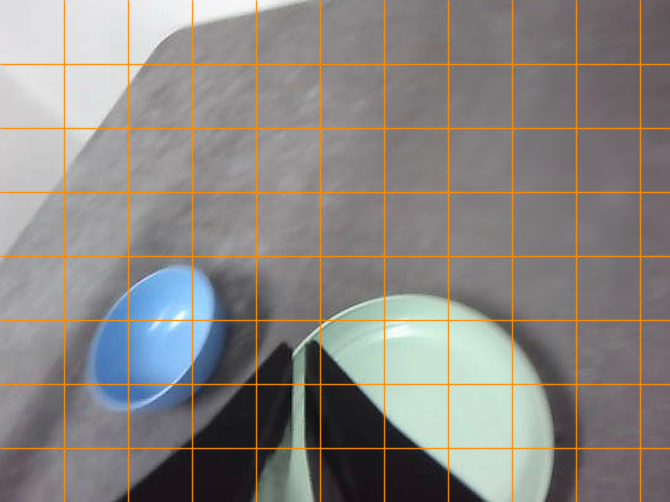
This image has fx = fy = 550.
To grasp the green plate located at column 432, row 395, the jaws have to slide right.
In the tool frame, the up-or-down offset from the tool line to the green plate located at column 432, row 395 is 180 mm down.
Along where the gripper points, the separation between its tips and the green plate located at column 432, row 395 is 218 mm.
